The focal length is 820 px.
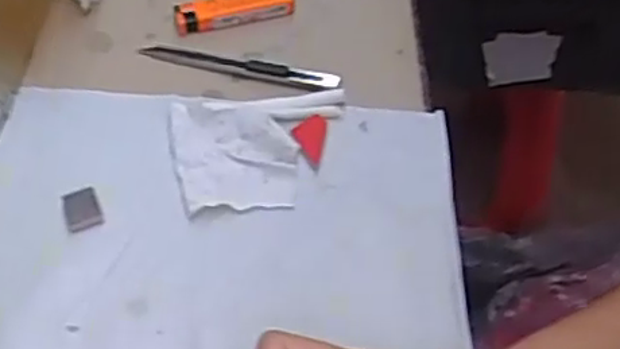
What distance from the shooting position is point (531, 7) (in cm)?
76.5

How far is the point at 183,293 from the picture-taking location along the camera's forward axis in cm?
40.4

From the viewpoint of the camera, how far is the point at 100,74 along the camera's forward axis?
515 mm

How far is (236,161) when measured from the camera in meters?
0.459

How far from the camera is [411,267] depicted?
1.376 ft

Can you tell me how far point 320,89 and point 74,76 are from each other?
6.24 inches

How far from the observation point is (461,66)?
0.819 metres

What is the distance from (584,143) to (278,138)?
1130 millimetres

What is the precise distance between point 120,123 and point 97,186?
0.174ft

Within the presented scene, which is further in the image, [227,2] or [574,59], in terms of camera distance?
[574,59]

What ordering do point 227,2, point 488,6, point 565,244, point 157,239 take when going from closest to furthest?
point 157,239 < point 227,2 < point 488,6 < point 565,244

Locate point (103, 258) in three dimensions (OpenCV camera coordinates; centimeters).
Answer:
(-10.8, 4.4, 42.1)

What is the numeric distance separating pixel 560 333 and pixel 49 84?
331mm

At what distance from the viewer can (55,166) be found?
452 millimetres

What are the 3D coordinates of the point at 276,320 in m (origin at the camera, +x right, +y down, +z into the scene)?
(-0.016, 0.070, 0.397)

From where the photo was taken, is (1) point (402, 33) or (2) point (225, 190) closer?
(2) point (225, 190)

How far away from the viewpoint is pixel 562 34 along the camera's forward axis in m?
0.793

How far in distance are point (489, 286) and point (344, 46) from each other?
693 millimetres

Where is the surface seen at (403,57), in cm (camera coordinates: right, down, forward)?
(5.9, -7.5, 52.6)

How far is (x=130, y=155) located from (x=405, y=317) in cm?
17.8

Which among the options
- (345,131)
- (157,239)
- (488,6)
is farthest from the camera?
(488,6)

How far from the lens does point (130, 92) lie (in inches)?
19.80

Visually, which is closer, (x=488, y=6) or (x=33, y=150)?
(x=33, y=150)
